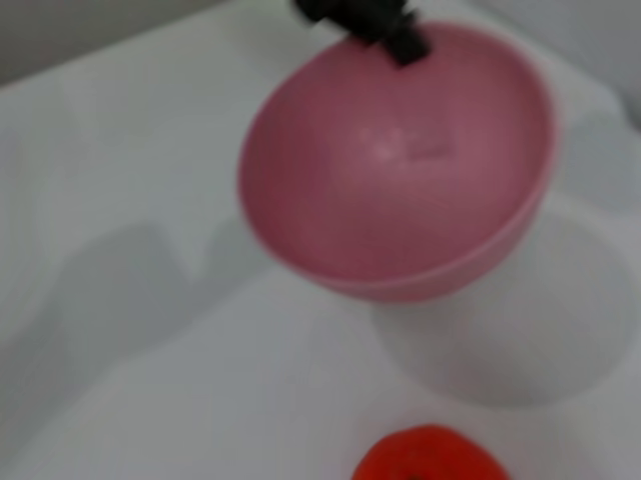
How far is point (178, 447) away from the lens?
35.2 cm

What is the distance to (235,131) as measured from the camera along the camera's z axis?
1.707ft

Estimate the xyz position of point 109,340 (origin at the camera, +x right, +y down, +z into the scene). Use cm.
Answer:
(-14.6, 6.7, 40.9)

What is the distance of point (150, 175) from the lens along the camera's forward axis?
0.50 metres

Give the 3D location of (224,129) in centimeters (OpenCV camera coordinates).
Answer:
(-8.7, -9.6, 51.9)

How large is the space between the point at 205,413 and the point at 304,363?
6.5cm

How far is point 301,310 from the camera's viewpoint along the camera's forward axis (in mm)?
394

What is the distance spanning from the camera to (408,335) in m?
0.36

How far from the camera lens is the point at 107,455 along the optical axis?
36.0cm

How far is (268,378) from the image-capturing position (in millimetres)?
368

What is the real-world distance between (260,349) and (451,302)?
123mm

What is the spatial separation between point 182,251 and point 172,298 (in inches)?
1.62

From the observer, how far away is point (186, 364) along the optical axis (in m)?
0.39

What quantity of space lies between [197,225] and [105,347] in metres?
0.11

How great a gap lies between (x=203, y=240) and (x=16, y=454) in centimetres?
18.0

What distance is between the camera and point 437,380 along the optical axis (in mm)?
344

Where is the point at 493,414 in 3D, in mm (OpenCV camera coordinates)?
(88, 92, 325)

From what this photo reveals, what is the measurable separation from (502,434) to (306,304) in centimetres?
14.3
